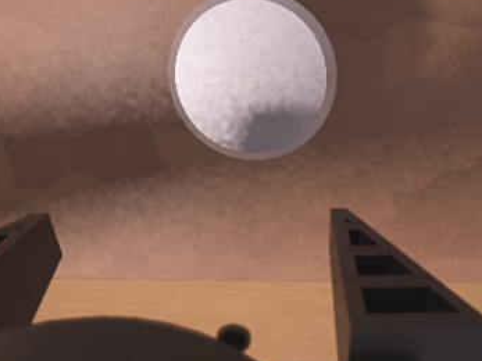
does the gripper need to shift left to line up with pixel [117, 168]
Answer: yep
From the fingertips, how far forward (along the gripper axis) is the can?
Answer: about 80 mm
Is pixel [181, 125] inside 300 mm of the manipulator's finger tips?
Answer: yep
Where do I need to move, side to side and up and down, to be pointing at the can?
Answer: 10 mm to the right, then 13 mm up
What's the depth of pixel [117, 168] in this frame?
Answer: about 321 mm
